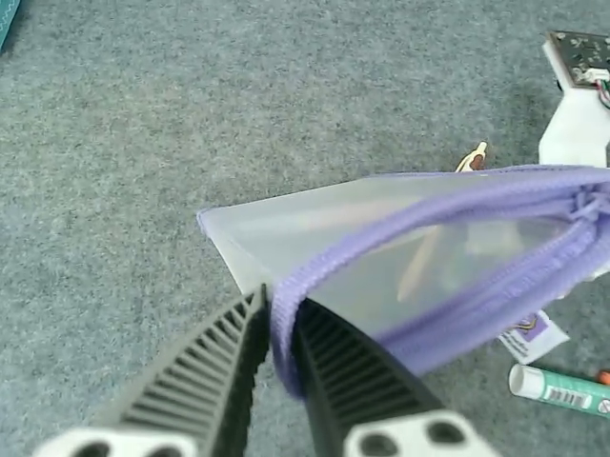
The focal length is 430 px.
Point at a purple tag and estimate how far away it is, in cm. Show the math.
Location: (532, 326)
Opposite edges: (521, 335), (541, 318)
Apparent size = √((541 − 521)² + (335 − 318)²) = 26 px
True size ≈ 1.8 cm
Depth = focal length × true size / apparent size = 430 × 1.8 / 26 = 29.8 cm
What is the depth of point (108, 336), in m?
0.288
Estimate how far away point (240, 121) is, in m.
0.344
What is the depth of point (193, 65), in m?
0.359
